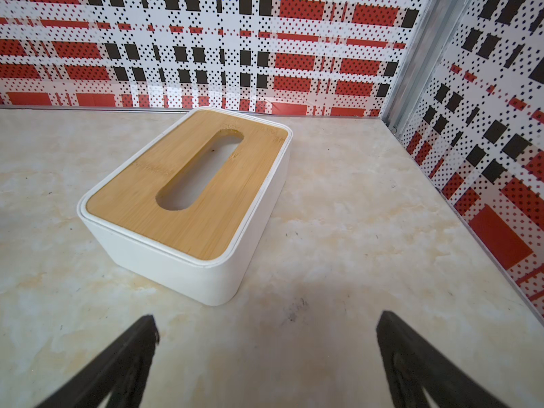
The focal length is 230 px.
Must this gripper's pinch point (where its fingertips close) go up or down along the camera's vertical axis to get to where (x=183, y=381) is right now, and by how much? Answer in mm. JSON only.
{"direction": "down", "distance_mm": 59}

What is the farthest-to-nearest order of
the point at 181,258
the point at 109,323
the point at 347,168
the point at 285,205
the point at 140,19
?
1. the point at 140,19
2. the point at 347,168
3. the point at 285,205
4. the point at 109,323
5. the point at 181,258

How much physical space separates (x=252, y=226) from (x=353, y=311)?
0.10 metres

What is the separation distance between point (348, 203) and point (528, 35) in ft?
0.84

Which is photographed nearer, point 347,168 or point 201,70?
point 347,168

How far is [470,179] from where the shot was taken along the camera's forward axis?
33.1 cm

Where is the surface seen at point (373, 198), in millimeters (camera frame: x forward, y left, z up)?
(282, -122, 6)

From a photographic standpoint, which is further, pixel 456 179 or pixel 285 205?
pixel 456 179

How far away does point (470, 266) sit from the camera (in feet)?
0.76

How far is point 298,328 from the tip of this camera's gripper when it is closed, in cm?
9.4

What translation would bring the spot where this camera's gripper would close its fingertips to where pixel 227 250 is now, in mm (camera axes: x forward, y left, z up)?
(52, 25, 22)

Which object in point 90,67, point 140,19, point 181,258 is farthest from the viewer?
point 90,67

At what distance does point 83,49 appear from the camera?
1.178 ft

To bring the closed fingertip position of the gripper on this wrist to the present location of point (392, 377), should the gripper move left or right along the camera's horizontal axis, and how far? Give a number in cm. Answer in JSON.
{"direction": "right", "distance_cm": 6.1}

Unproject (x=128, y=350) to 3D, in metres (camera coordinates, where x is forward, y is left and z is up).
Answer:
(0.078, 0.050, -0.047)

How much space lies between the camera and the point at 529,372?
17.5 cm

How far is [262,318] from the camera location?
17.9 cm

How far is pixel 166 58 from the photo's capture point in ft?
1.25

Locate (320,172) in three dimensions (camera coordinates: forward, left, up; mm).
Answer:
(308, -64, 40)

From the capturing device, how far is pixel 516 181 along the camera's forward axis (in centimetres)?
27.6

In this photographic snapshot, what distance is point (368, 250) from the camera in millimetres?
232

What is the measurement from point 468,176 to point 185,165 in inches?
14.83

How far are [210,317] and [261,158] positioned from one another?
0.440 feet

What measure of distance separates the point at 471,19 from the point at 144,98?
1.729ft

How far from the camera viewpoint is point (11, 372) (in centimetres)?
14.2

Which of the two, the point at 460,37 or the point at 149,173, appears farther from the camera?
the point at 460,37

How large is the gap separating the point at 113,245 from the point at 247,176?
0.379 feet
